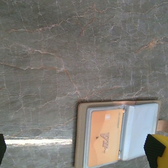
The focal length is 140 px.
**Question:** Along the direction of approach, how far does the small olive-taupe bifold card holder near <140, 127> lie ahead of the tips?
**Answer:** The remaining forward travel before the fingers are even with the small olive-taupe bifold card holder near <140, 127> is 11.5 centimeters.

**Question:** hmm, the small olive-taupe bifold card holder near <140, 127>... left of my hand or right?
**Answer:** Relative to the end effector, the small olive-taupe bifold card holder near <140, 127> falls on the right.

